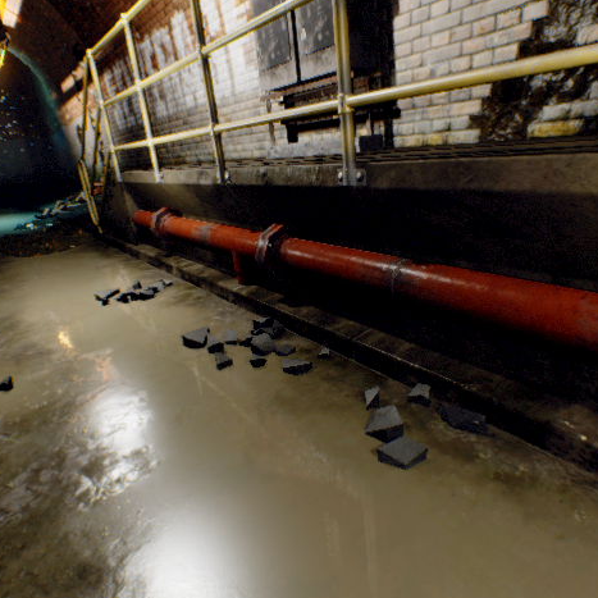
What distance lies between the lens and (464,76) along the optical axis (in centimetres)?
129

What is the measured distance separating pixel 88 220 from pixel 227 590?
7.88 m

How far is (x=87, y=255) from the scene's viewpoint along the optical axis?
5395 mm

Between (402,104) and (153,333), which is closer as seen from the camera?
(153,333)

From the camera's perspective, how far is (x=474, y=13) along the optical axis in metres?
2.48

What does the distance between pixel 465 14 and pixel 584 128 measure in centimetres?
107

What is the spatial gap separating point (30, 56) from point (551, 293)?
14315 mm

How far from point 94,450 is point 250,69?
420 cm

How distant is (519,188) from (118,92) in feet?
28.6

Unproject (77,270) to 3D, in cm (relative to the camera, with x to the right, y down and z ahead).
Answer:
(-248, -33, 466)

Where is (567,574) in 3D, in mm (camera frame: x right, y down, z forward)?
(684, 696, 1059)

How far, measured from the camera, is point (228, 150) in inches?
212

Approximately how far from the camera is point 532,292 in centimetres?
142

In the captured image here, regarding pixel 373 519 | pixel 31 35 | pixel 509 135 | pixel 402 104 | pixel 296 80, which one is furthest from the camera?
pixel 31 35

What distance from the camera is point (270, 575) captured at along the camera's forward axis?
3.78ft

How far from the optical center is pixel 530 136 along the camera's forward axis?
7.99 feet

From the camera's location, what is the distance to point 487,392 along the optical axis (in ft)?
5.19

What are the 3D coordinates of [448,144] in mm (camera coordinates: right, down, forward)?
(1091, -1129, 2895)

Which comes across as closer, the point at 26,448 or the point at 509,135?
the point at 26,448

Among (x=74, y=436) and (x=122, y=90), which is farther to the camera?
(x=122, y=90)

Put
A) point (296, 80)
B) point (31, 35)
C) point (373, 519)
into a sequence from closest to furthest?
point (373, 519) < point (296, 80) < point (31, 35)

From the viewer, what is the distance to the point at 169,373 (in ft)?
7.38

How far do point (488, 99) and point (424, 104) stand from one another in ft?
1.64
